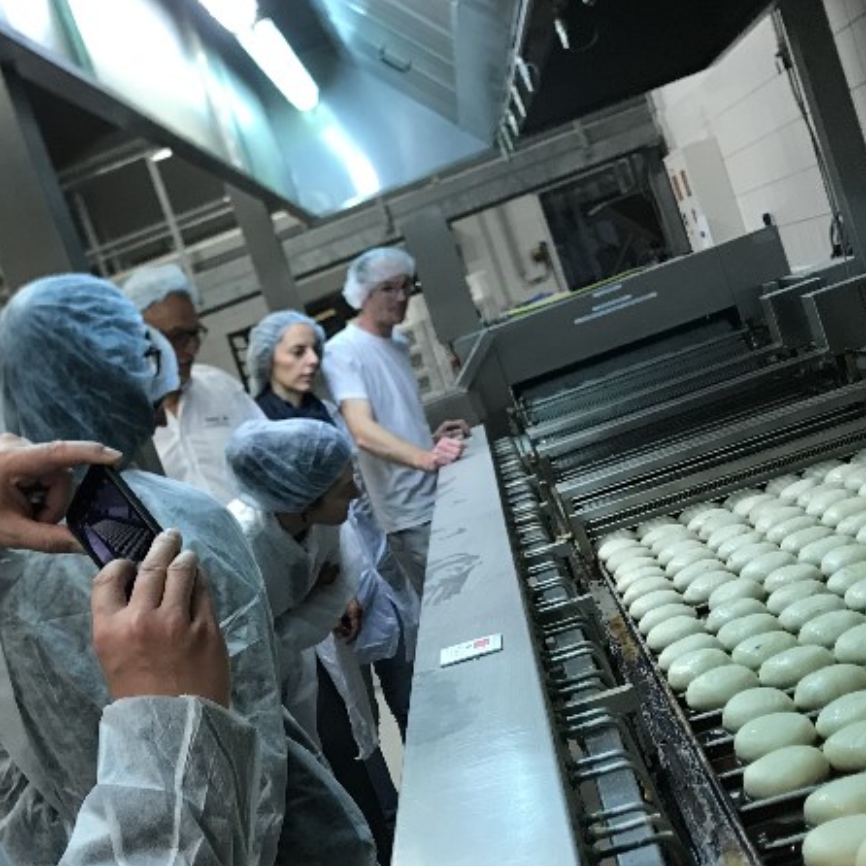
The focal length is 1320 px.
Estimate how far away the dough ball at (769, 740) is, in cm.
161.0
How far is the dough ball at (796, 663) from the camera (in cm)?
181.0
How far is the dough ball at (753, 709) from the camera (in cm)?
171.5
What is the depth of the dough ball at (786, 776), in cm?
150.3
